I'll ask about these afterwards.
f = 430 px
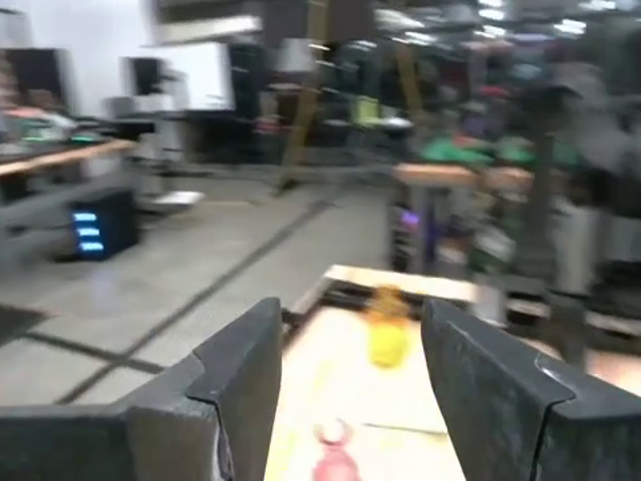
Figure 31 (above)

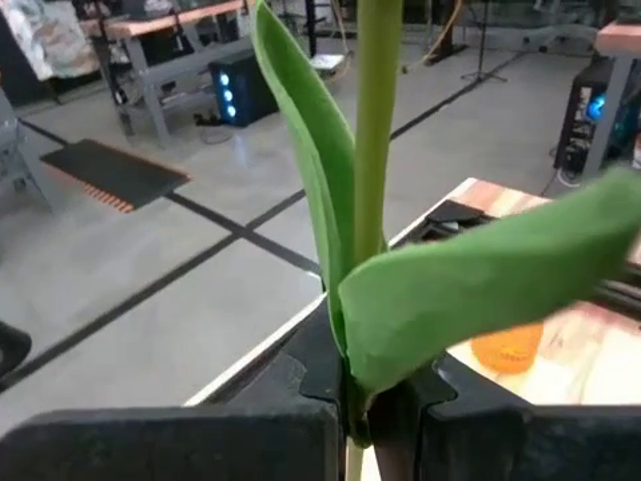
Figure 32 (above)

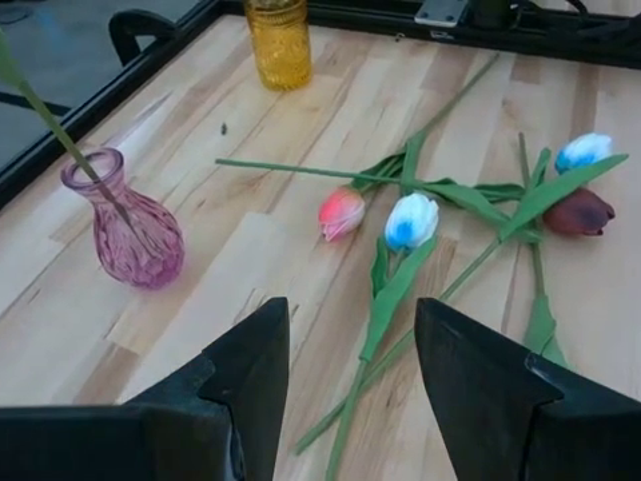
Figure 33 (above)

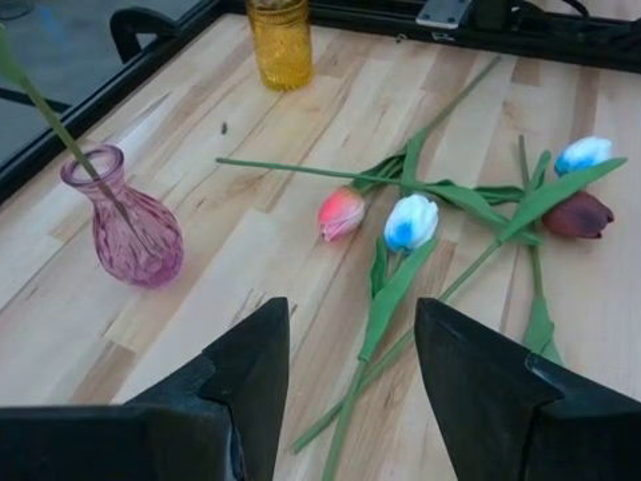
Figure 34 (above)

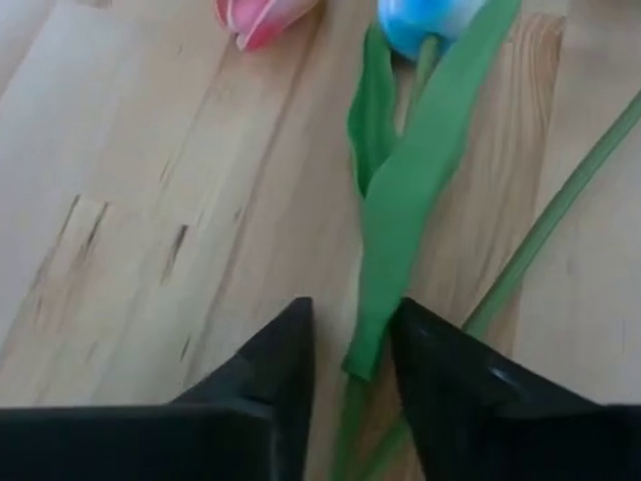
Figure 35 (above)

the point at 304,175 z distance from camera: 0.13 metres
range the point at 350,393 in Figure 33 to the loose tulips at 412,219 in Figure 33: 0.13 metres
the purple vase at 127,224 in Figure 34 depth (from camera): 0.29 metres
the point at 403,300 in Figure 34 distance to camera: 0.32 metres
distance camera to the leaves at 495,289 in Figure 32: 0.05 metres
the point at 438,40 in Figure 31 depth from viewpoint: 4.39 metres
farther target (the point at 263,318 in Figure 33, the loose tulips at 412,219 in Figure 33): The loose tulips at 412,219 in Figure 33
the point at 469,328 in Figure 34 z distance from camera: 0.09 metres
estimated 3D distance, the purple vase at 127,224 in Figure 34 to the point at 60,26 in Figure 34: 2.98 metres
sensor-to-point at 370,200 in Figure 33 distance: 0.38 metres
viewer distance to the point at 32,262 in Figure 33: 0.36 metres
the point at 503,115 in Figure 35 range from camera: 0.13 metres
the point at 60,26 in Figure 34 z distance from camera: 2.57 metres
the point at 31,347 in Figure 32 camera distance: 1.69 metres
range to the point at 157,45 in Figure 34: 0.55 metres
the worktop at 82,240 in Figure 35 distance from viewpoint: 0.13 metres
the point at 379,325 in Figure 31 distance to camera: 0.66 metres
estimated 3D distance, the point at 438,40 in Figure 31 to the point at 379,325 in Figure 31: 4.44 metres
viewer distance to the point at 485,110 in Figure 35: 0.13 metres
